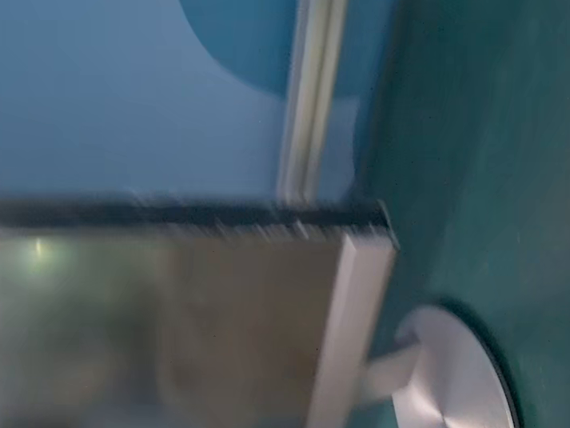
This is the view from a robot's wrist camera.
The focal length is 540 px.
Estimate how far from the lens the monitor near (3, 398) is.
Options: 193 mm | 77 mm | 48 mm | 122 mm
193 mm
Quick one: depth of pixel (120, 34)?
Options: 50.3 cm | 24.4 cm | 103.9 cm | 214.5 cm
50.3 cm
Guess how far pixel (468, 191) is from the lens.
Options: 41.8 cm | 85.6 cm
41.8 cm
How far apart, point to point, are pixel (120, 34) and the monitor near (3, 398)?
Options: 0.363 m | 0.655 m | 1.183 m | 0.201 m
0.363 m
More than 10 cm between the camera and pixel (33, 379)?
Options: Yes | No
Yes
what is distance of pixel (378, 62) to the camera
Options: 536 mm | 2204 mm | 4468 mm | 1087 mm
536 mm
